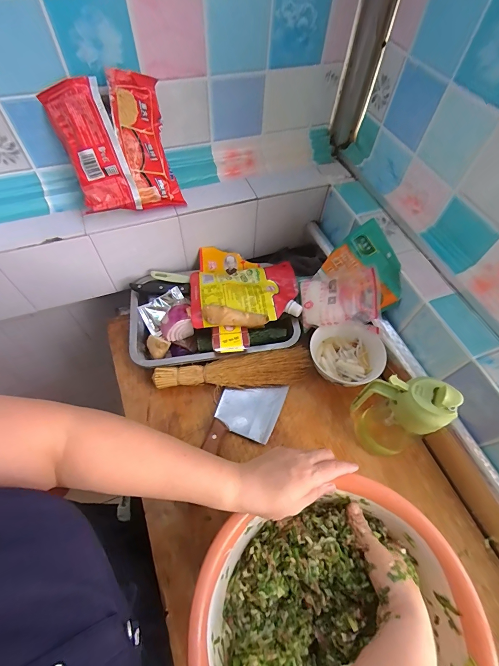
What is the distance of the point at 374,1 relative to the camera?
0.47 meters

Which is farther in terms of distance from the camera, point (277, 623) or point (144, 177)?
point (144, 177)

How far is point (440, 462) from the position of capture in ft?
1.62

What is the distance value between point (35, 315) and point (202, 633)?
2.284ft

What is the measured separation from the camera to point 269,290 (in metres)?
0.59

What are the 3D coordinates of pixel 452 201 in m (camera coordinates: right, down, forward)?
(0.302, -0.195, 0.471)

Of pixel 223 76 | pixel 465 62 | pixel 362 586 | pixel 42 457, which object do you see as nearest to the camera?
pixel 42 457

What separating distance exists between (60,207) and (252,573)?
62.3 cm

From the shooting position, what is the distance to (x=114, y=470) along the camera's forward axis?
0.31 meters

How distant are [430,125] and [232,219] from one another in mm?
343

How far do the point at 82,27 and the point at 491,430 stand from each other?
74.7cm

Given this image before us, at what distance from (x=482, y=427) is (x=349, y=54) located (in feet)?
2.06

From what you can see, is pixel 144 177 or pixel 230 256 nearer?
pixel 144 177

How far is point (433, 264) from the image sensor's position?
0.51m

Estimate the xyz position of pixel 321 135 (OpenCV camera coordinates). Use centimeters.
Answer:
(14.4, -39.4, 63.2)

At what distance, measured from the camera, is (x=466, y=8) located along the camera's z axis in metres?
0.39

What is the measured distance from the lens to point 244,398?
543 millimetres

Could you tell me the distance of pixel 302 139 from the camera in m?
0.62

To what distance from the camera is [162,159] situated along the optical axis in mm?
505

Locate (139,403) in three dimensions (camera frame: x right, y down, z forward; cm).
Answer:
(-18.8, 12.1, 54.1)

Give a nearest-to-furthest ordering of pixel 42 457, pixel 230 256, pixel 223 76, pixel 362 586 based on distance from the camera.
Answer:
1. pixel 42 457
2. pixel 362 586
3. pixel 223 76
4. pixel 230 256

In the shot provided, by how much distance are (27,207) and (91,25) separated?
27.8cm

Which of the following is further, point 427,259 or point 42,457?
point 427,259
